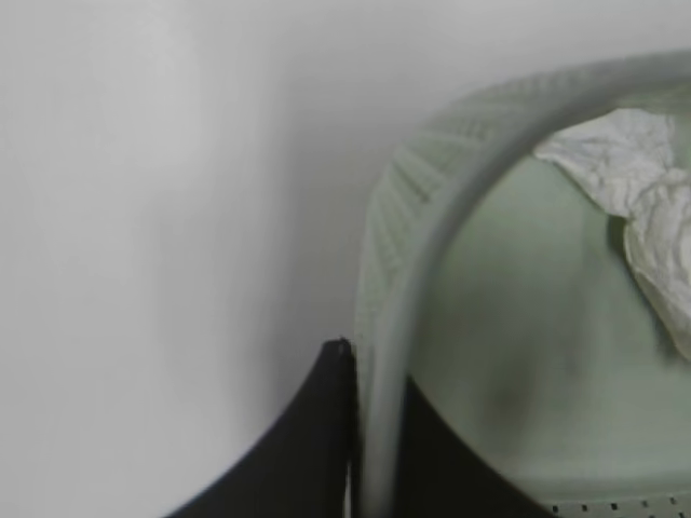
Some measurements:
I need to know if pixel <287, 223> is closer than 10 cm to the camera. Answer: Nope.
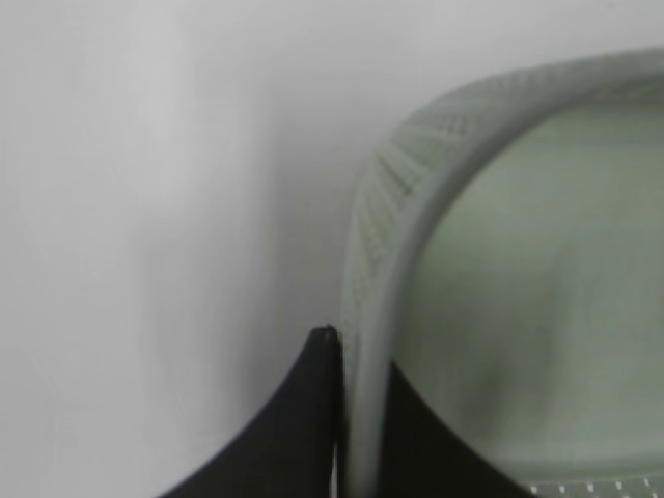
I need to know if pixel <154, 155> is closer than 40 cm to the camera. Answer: Yep.
